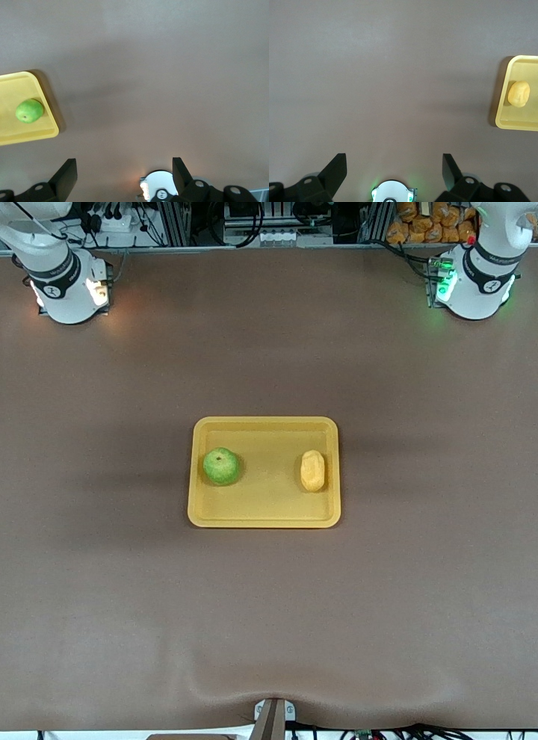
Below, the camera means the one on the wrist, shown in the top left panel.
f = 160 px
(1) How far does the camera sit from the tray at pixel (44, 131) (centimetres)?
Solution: 65
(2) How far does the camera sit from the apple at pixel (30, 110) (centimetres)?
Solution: 55
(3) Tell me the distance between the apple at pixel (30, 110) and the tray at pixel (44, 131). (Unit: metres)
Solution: 0.13
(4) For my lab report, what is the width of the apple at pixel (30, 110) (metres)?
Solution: 0.09
